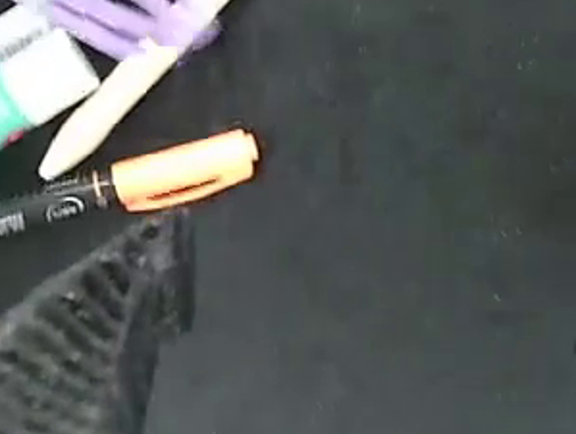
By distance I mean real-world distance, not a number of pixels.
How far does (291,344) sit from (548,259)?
8.0 cm

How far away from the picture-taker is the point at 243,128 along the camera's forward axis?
0.840ft

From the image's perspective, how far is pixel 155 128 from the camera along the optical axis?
255mm

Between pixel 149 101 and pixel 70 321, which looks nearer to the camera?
pixel 70 321

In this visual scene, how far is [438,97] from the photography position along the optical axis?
0.845 ft

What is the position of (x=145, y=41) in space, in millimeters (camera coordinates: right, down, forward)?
(-40, -48, 238)

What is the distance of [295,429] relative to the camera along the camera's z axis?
0.270 m

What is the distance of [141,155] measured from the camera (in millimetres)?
256

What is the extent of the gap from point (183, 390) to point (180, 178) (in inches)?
2.55

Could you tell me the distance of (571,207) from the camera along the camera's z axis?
26.5 centimetres

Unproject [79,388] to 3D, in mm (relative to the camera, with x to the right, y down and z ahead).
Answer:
(-22, 18, 96)

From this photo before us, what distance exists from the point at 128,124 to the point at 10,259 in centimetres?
5.3

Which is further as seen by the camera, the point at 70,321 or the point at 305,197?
the point at 305,197

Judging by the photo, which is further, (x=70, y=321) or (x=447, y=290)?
(x=447, y=290)

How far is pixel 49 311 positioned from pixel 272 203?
0.524 ft

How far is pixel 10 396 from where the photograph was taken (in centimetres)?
9.3

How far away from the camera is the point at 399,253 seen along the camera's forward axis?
264 millimetres

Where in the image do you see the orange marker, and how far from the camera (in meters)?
(18, 217), 0.252 meters
